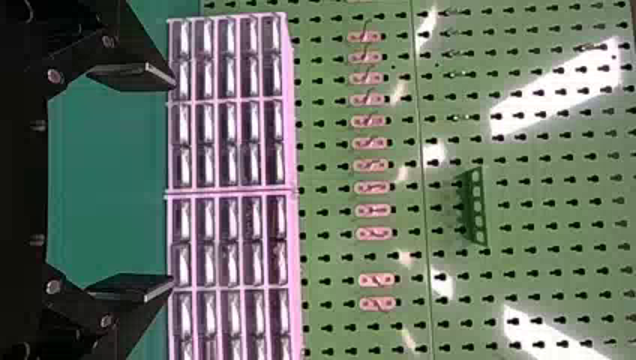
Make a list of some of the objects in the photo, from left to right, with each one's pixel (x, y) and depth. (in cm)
1. pink drawer organizer: [231, 195]; 56.6 cm
2. pink pegboard hook: [360, 165]; 71.9 cm
3. pink pegboard hook: [362, 188]; 71.3 cm
4. pink pegboard hook: [363, 210]; 70.8 cm
5. pink pegboard hook: [363, 57]; 73.9 cm
6. pink pegboard hook: [363, 78]; 73.5 cm
7. pink pegboard hook: [366, 279]; 69.7 cm
8. pink pegboard hook: [366, 233]; 70.5 cm
9. pink pegboard hook: [366, 303]; 69.2 cm
10. pink pegboard hook: [368, 36]; 74.3 cm
11. pink pegboard hook: [372, 143]; 72.2 cm
12. pink pegboard hook: [372, 120]; 72.7 cm
13. green pegboard: [491, 218]; 63.9 cm

